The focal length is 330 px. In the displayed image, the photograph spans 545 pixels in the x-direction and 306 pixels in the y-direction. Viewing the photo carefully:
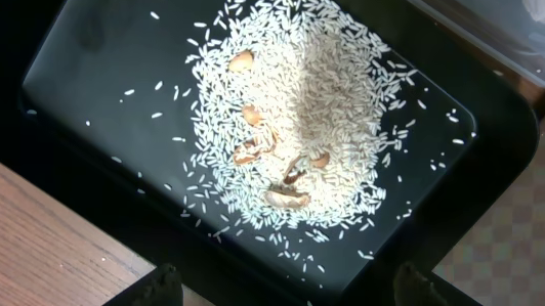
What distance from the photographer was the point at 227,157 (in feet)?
0.690

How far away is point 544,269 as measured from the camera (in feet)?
0.686

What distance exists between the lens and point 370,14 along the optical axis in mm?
185

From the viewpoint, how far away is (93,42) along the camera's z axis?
0.206 metres

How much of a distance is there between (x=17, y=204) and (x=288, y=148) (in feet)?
0.619

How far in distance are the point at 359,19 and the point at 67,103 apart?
0.186 meters

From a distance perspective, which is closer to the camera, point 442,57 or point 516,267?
point 442,57

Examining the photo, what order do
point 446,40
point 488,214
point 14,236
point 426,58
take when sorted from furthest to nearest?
1. point 14,236
2. point 488,214
3. point 426,58
4. point 446,40

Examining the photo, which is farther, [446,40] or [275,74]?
[275,74]

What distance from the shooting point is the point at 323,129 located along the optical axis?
0.659 ft

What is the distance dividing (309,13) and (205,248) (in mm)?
159

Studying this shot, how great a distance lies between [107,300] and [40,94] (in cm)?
14.8

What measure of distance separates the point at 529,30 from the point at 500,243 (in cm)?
13.1

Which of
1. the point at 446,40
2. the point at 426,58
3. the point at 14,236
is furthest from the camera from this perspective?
the point at 14,236

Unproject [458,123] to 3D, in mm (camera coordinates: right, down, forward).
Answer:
(113, -18, 198)

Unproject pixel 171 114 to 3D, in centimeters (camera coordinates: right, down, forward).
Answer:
(-6.2, -2.4, 21.0)

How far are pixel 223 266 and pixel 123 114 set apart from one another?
11.6 cm

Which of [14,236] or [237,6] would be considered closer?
[237,6]

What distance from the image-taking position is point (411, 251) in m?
0.200

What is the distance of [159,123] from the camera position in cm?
21.1

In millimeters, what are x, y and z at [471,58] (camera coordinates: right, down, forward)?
(98, -47, 161)

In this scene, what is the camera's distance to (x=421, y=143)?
202mm

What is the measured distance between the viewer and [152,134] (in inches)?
8.39
